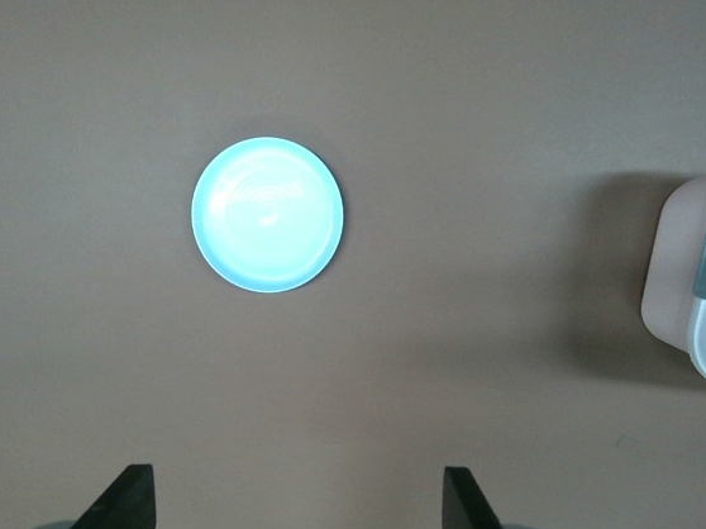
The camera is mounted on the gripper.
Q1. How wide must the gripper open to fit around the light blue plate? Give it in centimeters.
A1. 18.7 cm.

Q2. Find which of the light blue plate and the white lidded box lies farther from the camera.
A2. The light blue plate.

